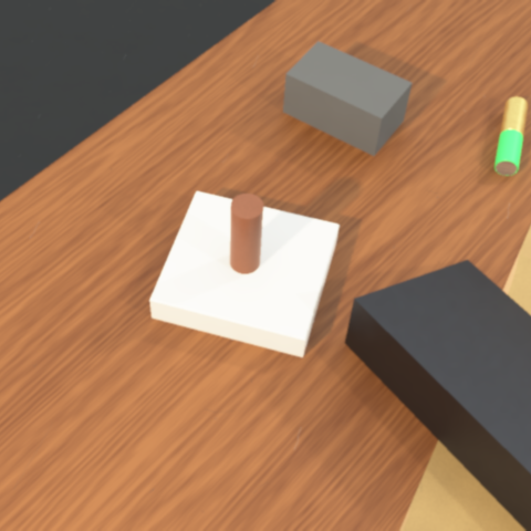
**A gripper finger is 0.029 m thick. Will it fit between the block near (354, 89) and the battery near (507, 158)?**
yes

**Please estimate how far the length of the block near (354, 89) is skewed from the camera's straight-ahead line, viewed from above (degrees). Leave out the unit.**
60

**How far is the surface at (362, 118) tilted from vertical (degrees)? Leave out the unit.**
0

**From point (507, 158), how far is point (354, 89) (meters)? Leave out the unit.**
0.077

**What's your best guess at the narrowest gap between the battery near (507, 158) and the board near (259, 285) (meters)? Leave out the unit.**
0.087

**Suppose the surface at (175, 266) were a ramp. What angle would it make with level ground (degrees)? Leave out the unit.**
0

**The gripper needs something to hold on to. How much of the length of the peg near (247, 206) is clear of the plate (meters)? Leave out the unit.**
0.036

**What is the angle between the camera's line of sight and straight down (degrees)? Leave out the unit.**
37

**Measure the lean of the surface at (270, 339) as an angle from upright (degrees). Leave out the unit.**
0

